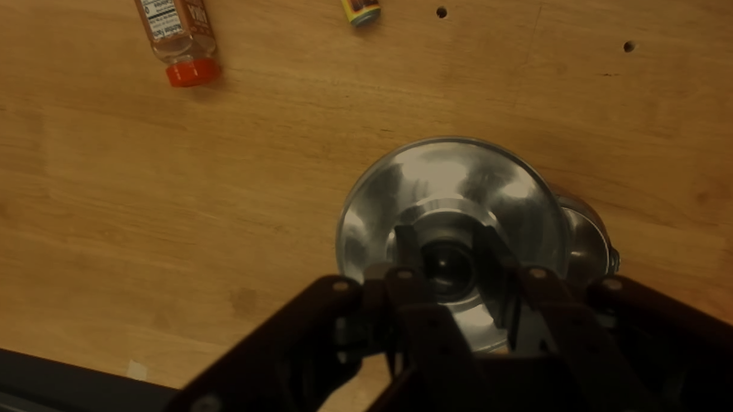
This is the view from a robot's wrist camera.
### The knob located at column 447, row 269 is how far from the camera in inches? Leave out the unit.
6.4

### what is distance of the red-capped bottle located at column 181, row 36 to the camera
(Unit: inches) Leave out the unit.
14.6

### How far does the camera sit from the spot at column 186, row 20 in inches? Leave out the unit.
14.5

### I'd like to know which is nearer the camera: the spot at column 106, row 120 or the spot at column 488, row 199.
spot at column 488, row 199

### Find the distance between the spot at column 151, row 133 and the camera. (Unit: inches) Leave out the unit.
17.4

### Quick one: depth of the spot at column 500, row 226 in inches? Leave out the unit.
6.9

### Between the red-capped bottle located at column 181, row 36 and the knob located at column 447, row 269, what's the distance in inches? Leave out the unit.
12.7

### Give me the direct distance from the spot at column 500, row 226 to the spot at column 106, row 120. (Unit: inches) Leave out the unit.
16.7

